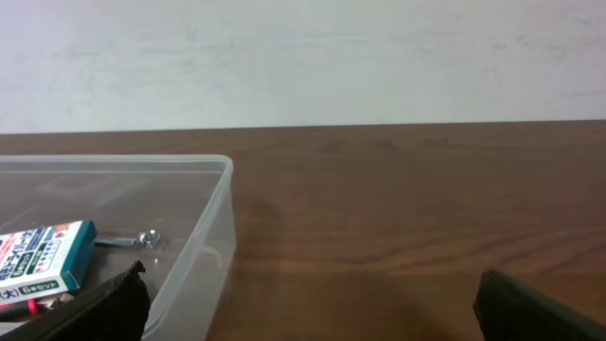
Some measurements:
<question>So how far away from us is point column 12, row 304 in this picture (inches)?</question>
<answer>Roughly 10.9 inches.</answer>
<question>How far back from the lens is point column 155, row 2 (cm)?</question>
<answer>Roughly 52.0 centimeters.</answer>
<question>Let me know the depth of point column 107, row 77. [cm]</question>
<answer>Roughly 58.6 centimeters.</answer>
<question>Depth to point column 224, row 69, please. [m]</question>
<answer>Roughly 0.569 meters.</answer>
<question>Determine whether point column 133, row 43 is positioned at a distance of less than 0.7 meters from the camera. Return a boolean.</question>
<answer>True</answer>
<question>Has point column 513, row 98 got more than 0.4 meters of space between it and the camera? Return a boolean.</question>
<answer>True</answer>
